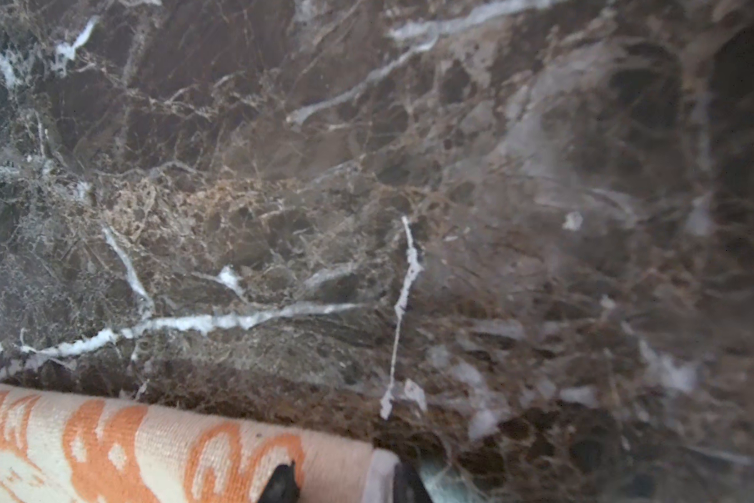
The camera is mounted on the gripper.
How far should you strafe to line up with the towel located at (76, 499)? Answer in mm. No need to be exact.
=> Measured sideways from the fingers, the position of the towel located at (76, 499) is 105 mm left.
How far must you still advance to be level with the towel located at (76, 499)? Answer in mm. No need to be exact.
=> Measured along the approach axis, the fingertips are short of the towel located at (76, 499) by 35 mm.
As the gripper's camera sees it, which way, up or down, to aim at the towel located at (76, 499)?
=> In the gripper's camera frame, the direction toward the towel located at (76, 499) is down.
